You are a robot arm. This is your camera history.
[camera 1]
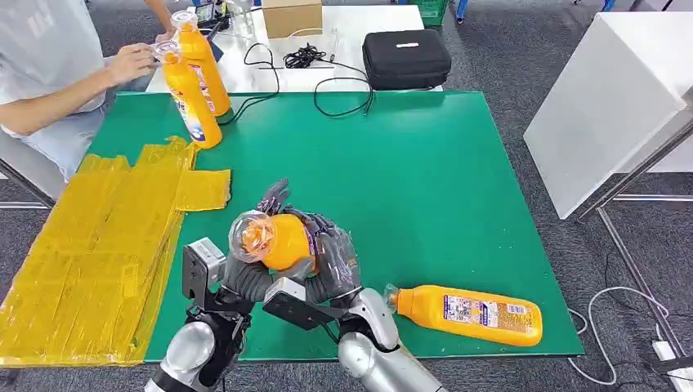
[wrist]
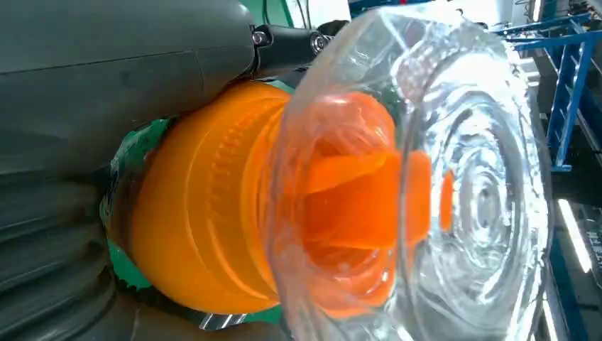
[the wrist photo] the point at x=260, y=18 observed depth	640 mm
